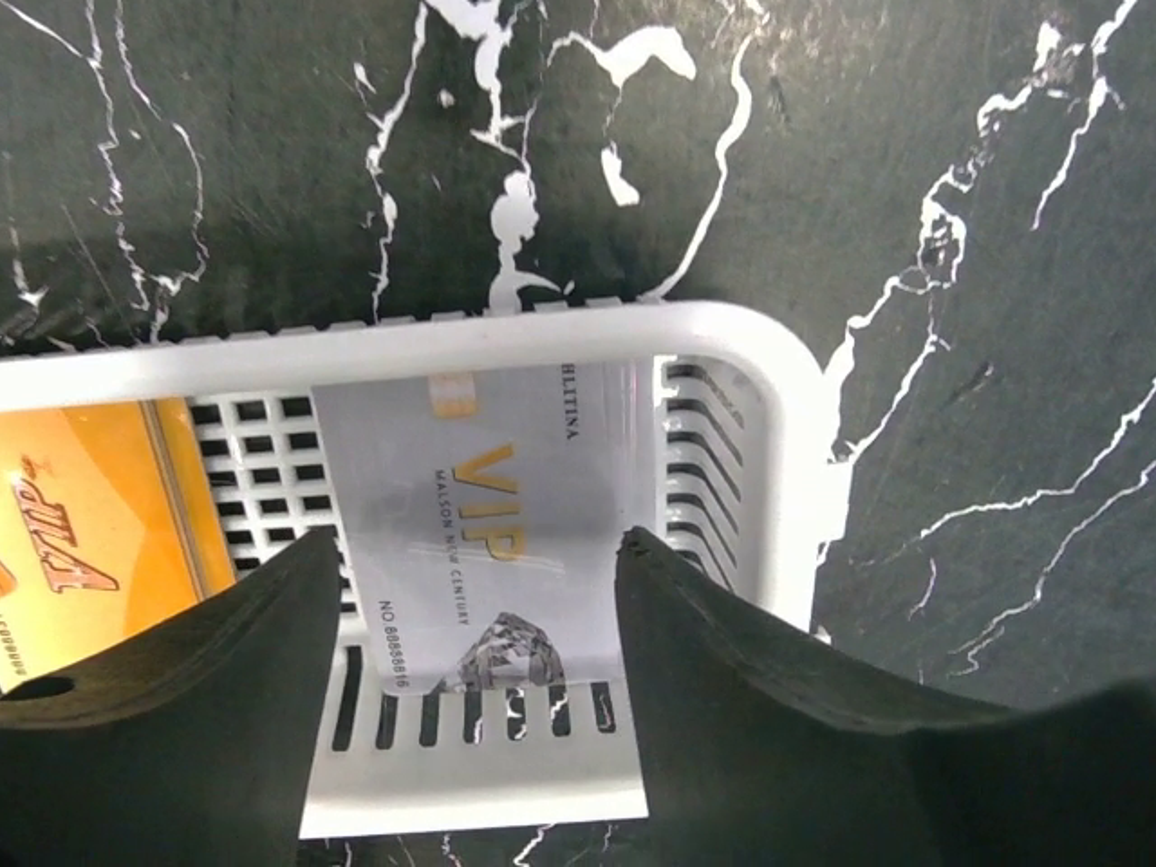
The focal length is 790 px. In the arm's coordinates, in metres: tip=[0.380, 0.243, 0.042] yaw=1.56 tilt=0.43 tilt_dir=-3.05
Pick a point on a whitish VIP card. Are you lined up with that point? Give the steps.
Whitish VIP card: pixel (492, 465)
Going straight down, the gripper lands at: (478, 512)
Error right in the image: about 0.003 m
Error up in the image: about 0.011 m
Image right, in the arm's axes = (cos(yaw), sin(yaw)) = (cos(1.56), sin(1.56)) = (0.011, 1.000)
Image up, in the arm's axes = (-sin(yaw), cos(yaw)) = (-1.000, 0.011)
Move = error right * image right + error up * image up = 0.003 * (0.011, 1.000) + 0.011 * (-1.000, 0.011) = (-0.011, 0.003) m
Target = tip + move = (0.380, 0.243) + (-0.011, 0.003) = (0.369, 0.246) m
Length of the move = sqrt((-0.011)^2 + 0.003^2) = 0.011 m
Lined up (within 0.02 m)? 0.011 < 0.02, so yes
